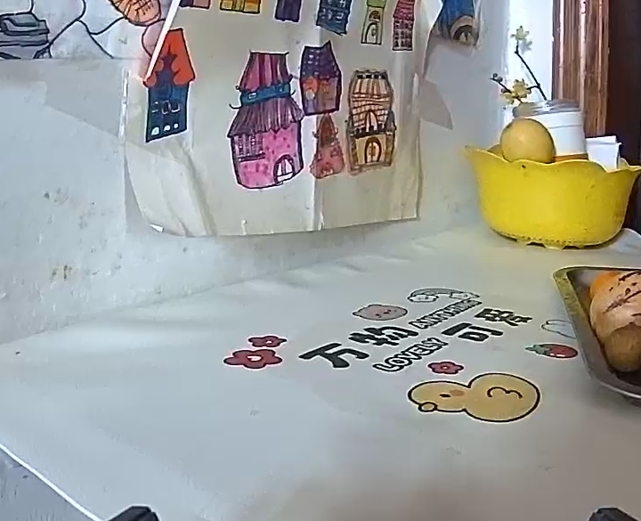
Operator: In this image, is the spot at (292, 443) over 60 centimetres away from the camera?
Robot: no
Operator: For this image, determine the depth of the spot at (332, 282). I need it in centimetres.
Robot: 54.4 centimetres
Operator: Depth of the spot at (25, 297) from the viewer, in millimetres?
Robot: 393 millimetres
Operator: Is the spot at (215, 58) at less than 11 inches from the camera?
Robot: no
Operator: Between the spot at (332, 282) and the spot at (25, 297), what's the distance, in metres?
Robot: 0.250 metres
